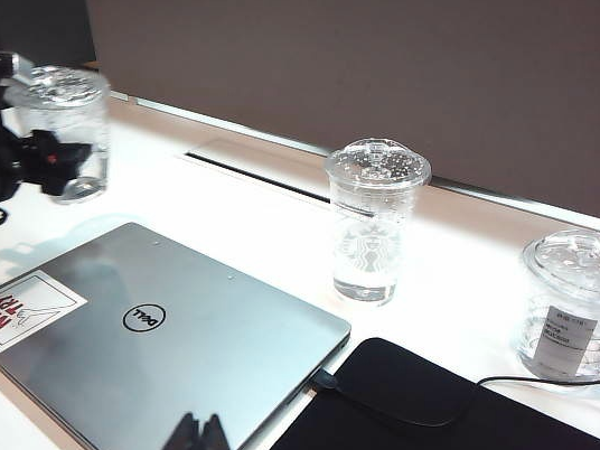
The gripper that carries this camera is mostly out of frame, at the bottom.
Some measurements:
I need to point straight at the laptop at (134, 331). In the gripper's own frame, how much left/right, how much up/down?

left: 106 millimeters / down: 242 millimeters

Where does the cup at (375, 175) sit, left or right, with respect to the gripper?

right

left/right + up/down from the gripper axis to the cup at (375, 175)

right: 113 millimeters / down: 109 millimeters

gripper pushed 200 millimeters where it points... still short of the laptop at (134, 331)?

yes

